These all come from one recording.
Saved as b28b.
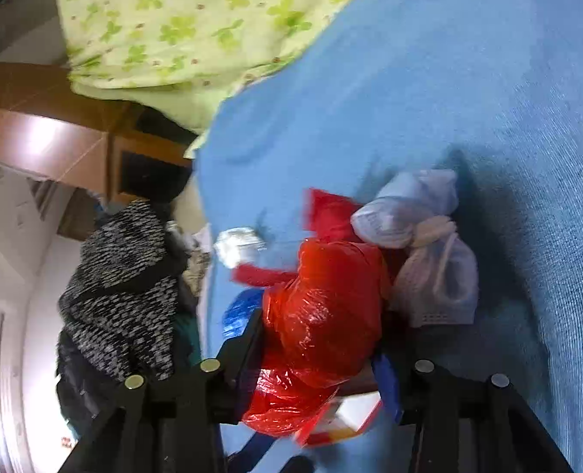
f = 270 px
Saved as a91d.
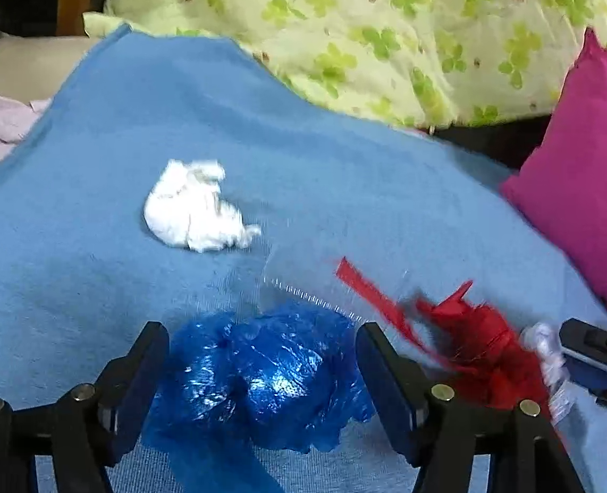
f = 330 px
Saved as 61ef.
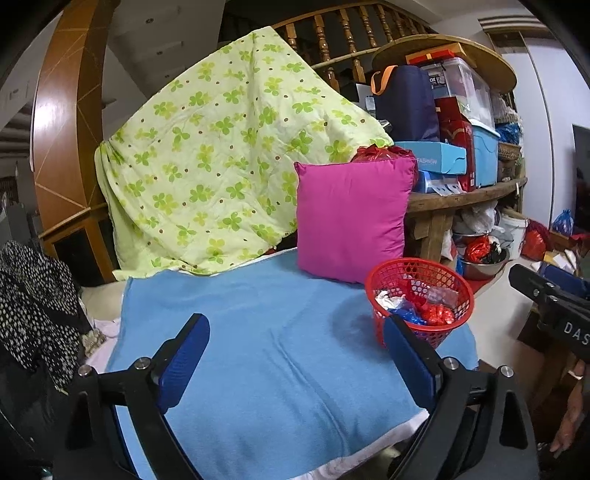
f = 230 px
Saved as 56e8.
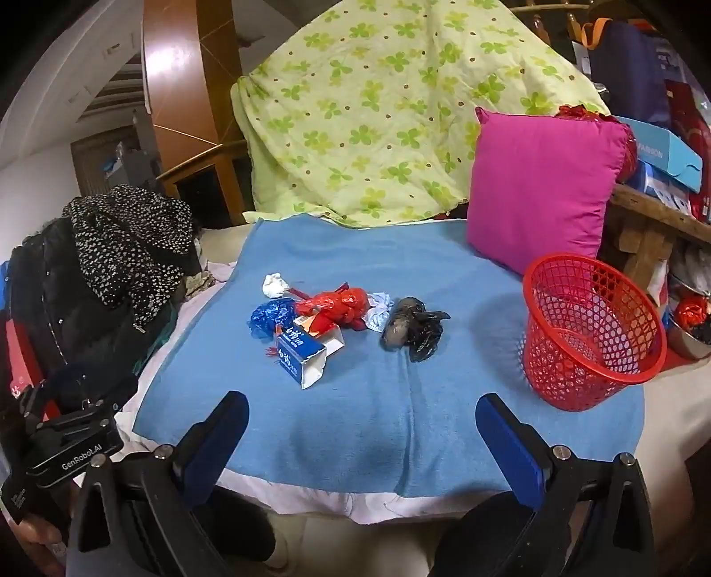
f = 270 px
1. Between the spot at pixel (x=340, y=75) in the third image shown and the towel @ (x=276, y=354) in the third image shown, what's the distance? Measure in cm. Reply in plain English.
Close to 174.5 cm.
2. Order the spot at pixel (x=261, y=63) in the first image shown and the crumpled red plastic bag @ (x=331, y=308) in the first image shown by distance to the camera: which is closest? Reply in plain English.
The crumpled red plastic bag @ (x=331, y=308) in the first image shown, by the look of it.
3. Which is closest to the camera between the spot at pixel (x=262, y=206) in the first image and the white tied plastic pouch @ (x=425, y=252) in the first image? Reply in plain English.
That would be the white tied plastic pouch @ (x=425, y=252) in the first image.
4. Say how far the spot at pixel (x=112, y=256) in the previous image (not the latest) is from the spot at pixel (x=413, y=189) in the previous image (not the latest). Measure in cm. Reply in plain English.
Best guess: 145.1 cm.
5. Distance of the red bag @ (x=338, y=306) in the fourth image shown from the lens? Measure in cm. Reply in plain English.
That's 43.9 cm.
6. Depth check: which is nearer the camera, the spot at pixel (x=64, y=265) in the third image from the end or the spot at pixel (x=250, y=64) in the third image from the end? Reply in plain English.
The spot at pixel (x=64, y=265) in the third image from the end is in front.
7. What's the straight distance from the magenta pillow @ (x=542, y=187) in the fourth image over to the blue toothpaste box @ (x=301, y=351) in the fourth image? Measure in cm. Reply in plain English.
Somewhere around 50.9 cm.
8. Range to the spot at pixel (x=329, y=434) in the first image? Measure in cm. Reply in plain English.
About 12.8 cm.
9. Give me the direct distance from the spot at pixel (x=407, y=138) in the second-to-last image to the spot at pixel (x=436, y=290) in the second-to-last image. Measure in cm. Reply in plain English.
61.6 cm
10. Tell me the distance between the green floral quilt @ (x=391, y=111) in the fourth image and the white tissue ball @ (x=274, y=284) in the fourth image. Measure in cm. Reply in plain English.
87.8 cm
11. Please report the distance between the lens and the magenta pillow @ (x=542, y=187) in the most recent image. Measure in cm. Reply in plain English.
Roughly 37.8 cm from the viewpoint.
